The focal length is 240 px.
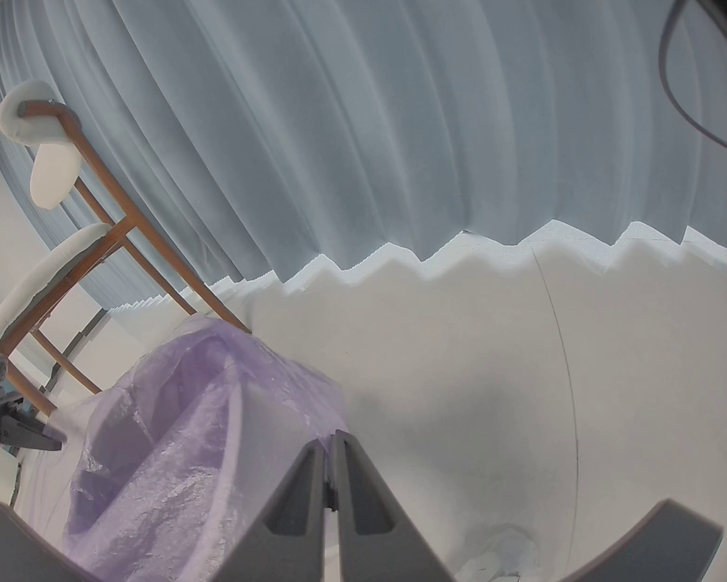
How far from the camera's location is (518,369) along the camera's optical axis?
0.304 m

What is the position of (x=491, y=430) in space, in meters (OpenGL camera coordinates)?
(0.165, -0.168, -0.256)

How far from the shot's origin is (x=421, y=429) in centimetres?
28.8

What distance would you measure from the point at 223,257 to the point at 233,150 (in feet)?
1.161

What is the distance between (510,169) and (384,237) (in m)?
0.335

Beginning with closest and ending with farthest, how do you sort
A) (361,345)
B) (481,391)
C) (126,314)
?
(481,391)
(361,345)
(126,314)

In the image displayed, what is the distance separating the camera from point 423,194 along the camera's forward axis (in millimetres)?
441

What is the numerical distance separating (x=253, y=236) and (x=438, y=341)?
1.640 ft

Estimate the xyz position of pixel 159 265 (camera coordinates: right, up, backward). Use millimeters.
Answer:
(-883, 137, -841)

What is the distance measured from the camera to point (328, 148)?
46.2 cm

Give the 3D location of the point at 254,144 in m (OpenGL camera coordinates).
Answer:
(-0.252, 0.361, -0.506)

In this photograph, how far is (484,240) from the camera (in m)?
0.545

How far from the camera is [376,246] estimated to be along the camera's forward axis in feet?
2.030

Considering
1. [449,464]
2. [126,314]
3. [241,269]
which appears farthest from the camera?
[126,314]

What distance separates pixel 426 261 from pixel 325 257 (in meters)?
0.304

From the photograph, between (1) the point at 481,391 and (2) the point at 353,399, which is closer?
(1) the point at 481,391

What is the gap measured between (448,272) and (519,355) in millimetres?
236

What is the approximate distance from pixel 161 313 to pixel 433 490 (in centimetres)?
135.7

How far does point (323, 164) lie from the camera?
47.0 cm

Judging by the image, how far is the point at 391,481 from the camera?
246 mm

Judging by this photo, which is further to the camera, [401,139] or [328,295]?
[328,295]

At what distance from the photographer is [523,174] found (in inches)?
14.40

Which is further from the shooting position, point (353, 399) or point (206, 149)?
point (206, 149)
